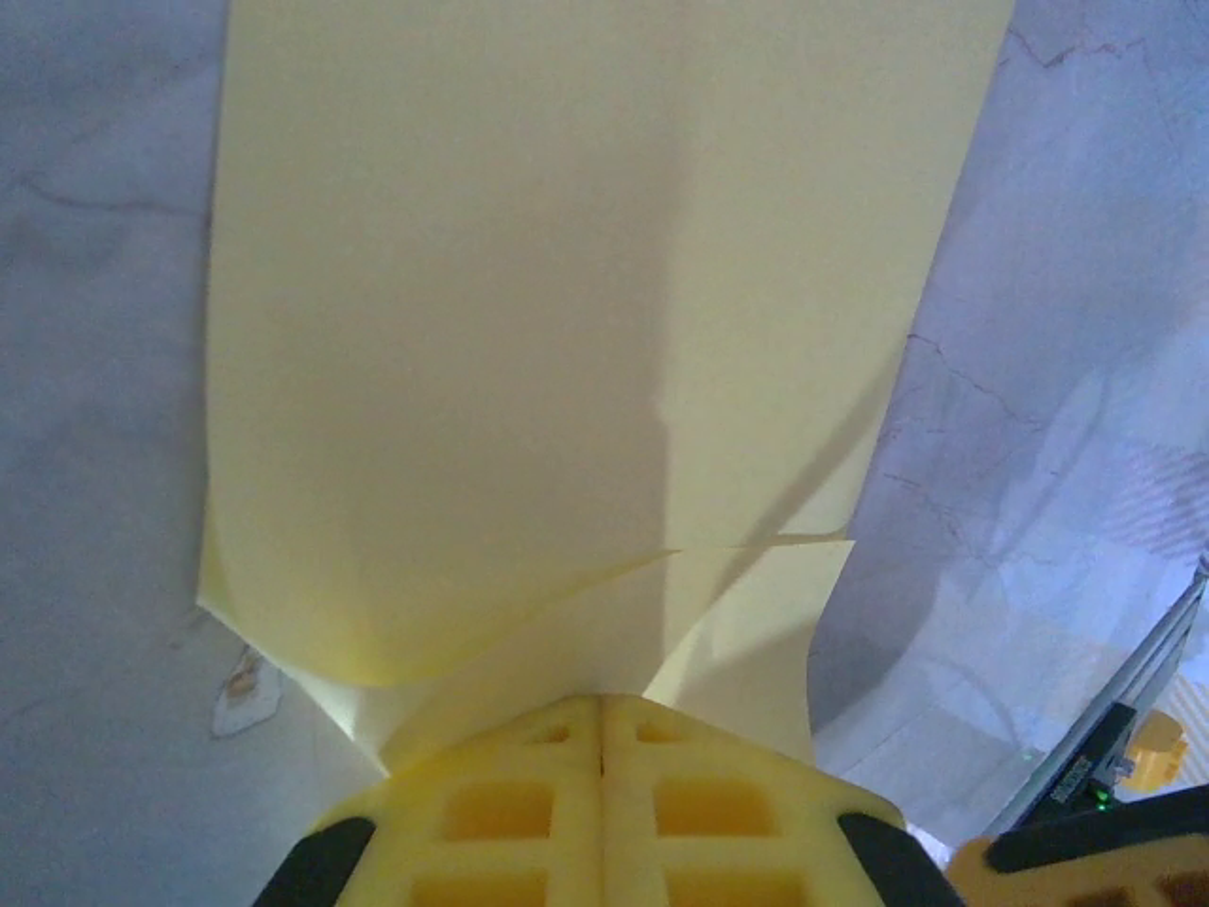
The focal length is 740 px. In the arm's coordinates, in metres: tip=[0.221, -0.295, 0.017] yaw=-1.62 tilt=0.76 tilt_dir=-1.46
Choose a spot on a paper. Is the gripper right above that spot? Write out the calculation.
Paper: pixel (569, 273)
Spot straight below the gripper: (587, 727)
Gap right in the image: about -0.003 m
Gap up in the image: about 0.057 m
Image right, in the arm's axes = (cos(yaw), sin(yaw)) = (cos(-1.62), sin(-1.62)) = (-0.049, -0.999)
Image up, in the arm's axes = (-sin(yaw), cos(yaw)) = (0.999, -0.049)
Move = gap right * image right + gap up * image up = -0.003 * (-0.049, -0.999) + 0.057 * (0.999, -0.049) = (0.057, 0.000) m
Target = tip + move = (0.221, -0.295) + (0.057, 0.000) = (0.278, -0.295) m
Distance to move = sqrt(0.057^2 + 0.000^2) = 0.057 m
Lined up (within 0.02 m)? 0.057 >= 0.02, so no
